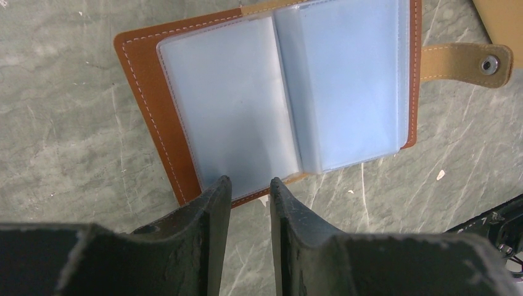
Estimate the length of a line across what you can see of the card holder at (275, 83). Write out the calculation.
Real size ≈ 16.3 cm
Opposite edges: (148, 126), (506, 48)
Size in pixels = √((506 − 148)² + (126 − 48)²) = 366 px
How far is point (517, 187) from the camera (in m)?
0.307
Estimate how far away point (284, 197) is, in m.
0.109
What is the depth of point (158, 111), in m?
0.122
